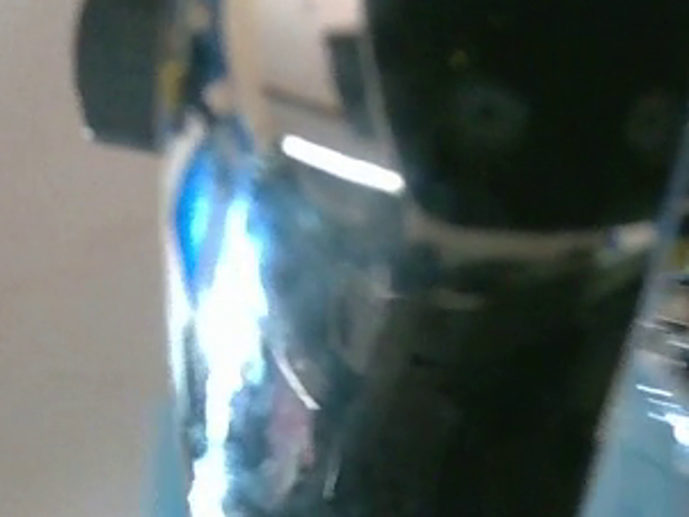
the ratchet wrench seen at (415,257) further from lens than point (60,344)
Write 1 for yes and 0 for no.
0

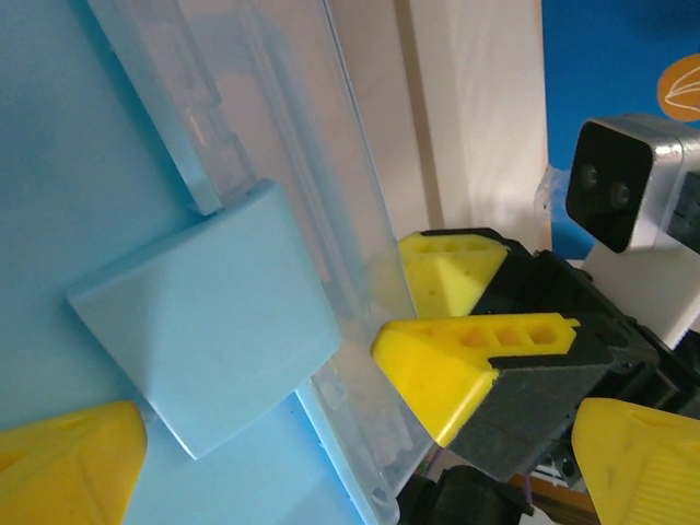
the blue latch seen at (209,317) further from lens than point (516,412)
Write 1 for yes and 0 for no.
0

